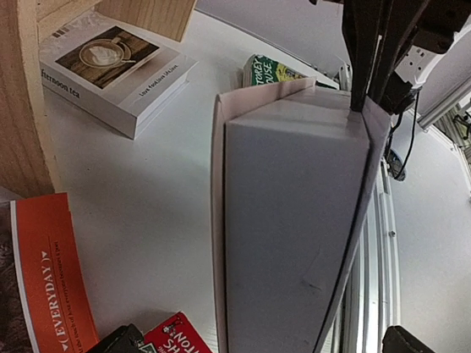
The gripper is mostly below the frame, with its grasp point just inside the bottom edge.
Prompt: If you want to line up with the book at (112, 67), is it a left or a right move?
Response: left

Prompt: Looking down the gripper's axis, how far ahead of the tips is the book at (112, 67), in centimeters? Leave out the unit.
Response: 30.8

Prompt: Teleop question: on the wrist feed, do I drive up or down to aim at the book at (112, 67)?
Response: up

